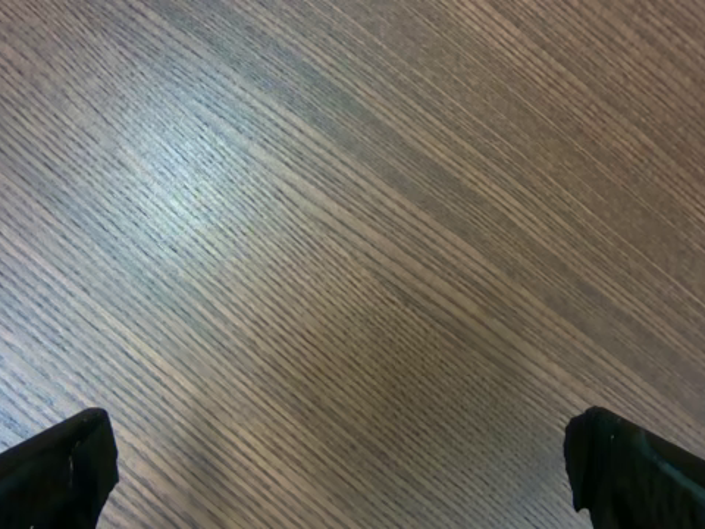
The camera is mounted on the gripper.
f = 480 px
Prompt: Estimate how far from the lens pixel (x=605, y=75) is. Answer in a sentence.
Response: Relative to the camera, pixel (x=605, y=75) sits at a depth of 6.5 in.

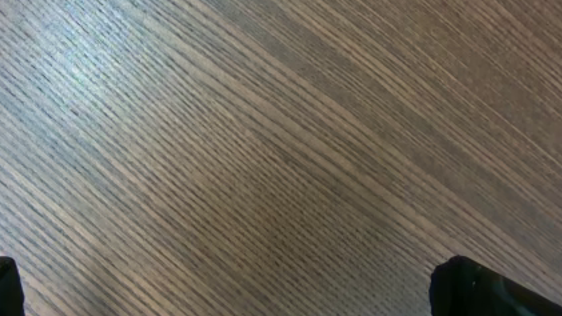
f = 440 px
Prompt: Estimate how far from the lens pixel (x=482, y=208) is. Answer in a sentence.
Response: Relative to the camera, pixel (x=482, y=208) sits at a depth of 6.8 in.

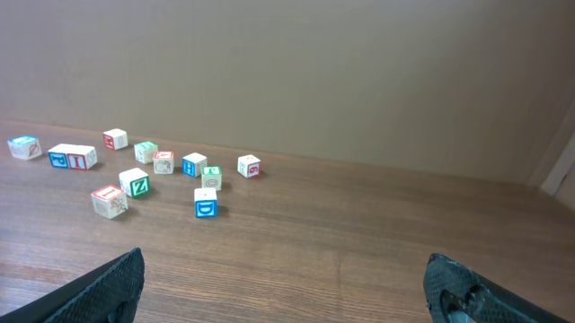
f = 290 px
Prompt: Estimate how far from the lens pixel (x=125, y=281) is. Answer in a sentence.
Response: Relative to the camera, pixel (x=125, y=281) sits at a depth of 3.3 in.

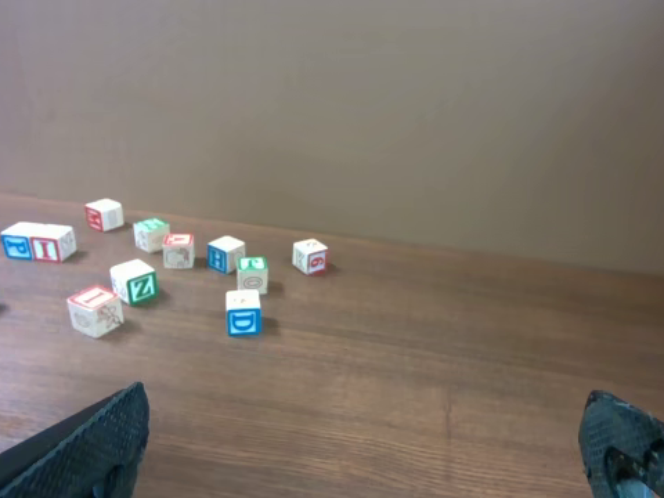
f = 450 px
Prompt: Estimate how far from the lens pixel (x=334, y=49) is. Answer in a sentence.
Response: Relative to the camera, pixel (x=334, y=49) sits at a depth of 20.9 in.

